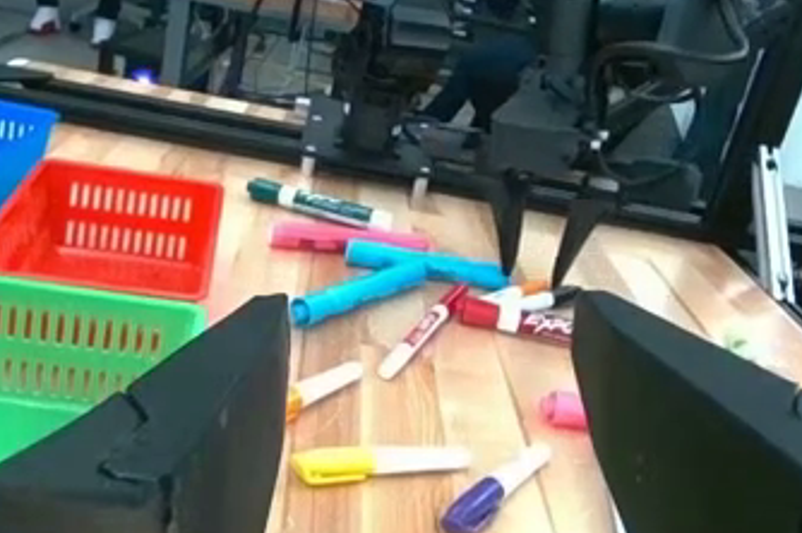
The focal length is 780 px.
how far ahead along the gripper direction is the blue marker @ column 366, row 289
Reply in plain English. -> The blue marker @ column 366, row 289 is 35.4cm ahead.
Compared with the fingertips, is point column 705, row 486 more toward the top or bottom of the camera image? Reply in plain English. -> Point column 705, row 486 is nearer the bottom of the camera image than the fingertips.
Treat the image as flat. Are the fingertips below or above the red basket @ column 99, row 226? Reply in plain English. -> In the image, the fingertips are below the red basket @ column 99, row 226.
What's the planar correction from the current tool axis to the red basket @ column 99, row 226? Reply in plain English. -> To center the red basket @ column 99, row 226 on the tool axis, the gripper moves 18.4cm to the left and 13.3cm down.
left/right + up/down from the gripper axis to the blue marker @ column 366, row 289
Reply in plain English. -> To line the gripper up with the blue marker @ column 366, row 289 in its own frame, it should move 1.2cm to the left and 17.1cm down.
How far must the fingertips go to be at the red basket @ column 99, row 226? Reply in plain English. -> That's about 43.0cm.
